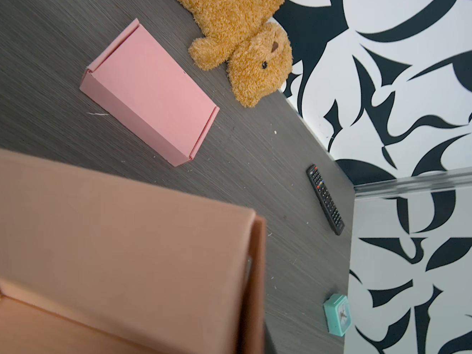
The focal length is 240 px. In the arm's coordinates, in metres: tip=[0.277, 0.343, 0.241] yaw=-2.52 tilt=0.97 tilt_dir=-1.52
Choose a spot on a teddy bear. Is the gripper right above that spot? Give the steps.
Teddy bear: pixel (231, 7)
Where the gripper would land: (101, 267)
Offset right in the image ~ 0.124 m
Offset up in the image ~ 0.375 m
Image right, in the arm's axes = (cos(yaw), sin(yaw)) = (cos(-2.52), sin(-2.52)) = (-0.813, -0.582)
Image up, in the arm's axes = (-sin(yaw), cos(yaw)) = (0.582, -0.813)
Move = offset right * image right + offset up * image up = 0.124 * (-0.813, -0.582) + 0.375 * (0.582, -0.813) = (0.117, -0.377) m
Goal = tip + move = (0.277, 0.343) + (0.117, -0.377) = (0.394, -0.034) m
Distance to move = sqrt(0.117**2 + (-0.377)**2) = 0.395 m
Lined up (within 0.02 m)? 0.395 >= 0.02, so no
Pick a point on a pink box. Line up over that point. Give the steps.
Pink box: pixel (136, 81)
Where the gripper would land: (101, 267)
Offset right in the image ~ 0.000 m
Offset up in the image ~ 0.202 m
Image right, in the arm's axes = (cos(yaw), sin(yaw)) = (cos(-2.52), sin(-2.52)) = (-0.813, -0.582)
Image up, in the arm's axes = (-sin(yaw), cos(yaw)) = (0.582, -0.813)
Move = offset right * image right + offset up * image up = 0.000 * (-0.813, -0.582) + 0.202 * (0.582, -0.813) = (0.118, -0.164) m
Goal = tip + move = (0.277, 0.343) + (0.118, -0.164) = (0.395, 0.179) m
Distance to move = sqrt(0.118**2 + (-0.164)**2) = 0.202 m
Lined up before the move (within 0.02 m)? 0.202 >= 0.02, so no
